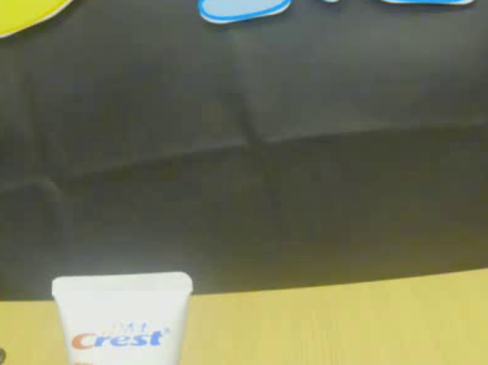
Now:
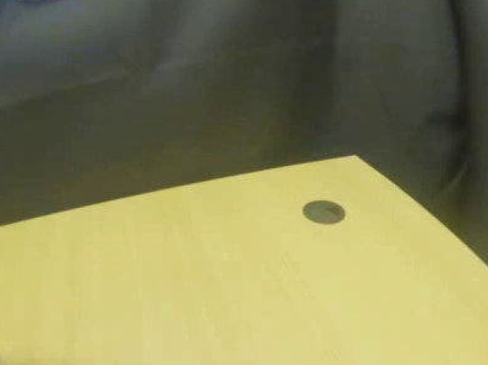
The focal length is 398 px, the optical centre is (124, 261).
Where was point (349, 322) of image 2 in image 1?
out of view
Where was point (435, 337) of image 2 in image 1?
out of view
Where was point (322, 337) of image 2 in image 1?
out of view
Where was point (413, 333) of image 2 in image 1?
out of view
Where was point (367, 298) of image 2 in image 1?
out of view
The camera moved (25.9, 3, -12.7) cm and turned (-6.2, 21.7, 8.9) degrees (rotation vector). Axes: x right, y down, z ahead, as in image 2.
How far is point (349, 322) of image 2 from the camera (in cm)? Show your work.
Same point in image 1: out of view, so can't triangulate
Estimated depth ~ 32.4 cm
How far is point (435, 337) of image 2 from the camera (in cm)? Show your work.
Same point in image 1: out of view, so can't triangulate
Estimated depth ~ 27.7 cm
